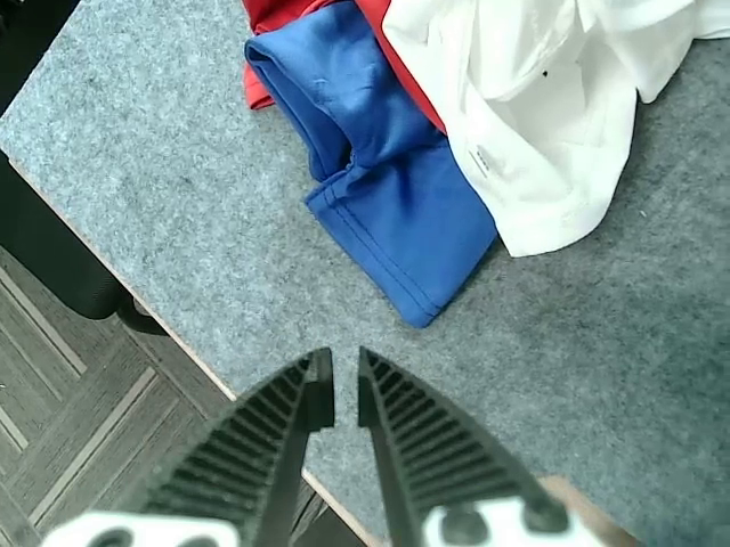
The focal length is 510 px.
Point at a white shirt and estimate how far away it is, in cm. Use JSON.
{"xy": [546, 113], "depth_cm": 23.5}
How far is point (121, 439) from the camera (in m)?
1.123
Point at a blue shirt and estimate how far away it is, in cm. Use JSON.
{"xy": [388, 194], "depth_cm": 28.5}
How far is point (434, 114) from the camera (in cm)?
25.6
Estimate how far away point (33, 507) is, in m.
1.168
